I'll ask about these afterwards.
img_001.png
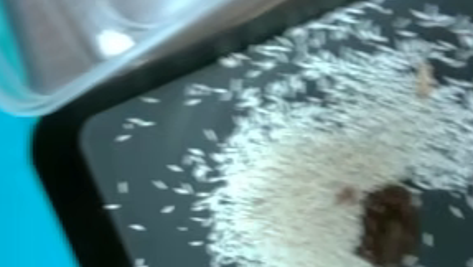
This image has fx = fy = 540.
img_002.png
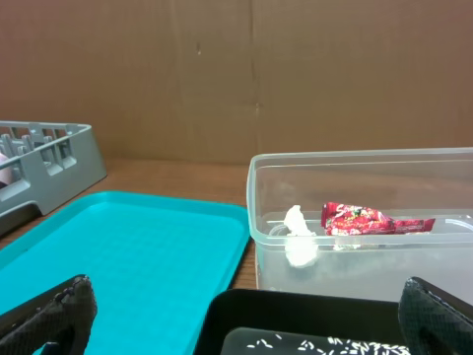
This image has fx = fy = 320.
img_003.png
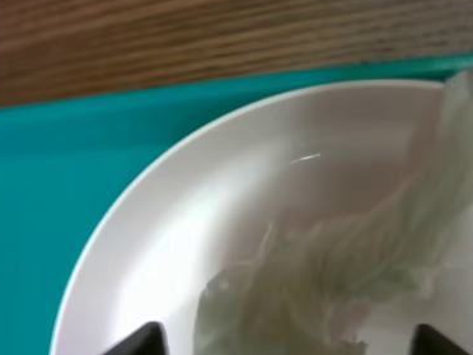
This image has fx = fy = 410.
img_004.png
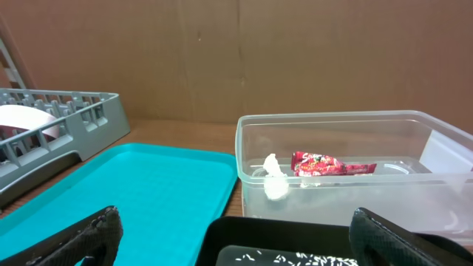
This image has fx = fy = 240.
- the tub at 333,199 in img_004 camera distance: 26.7 centimetres
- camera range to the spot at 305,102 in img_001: 28.1 centimetres
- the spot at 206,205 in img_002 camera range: 49.0 centimetres
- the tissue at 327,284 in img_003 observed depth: 10.7 centimetres
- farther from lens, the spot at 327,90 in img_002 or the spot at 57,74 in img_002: the spot at 57,74 in img_002
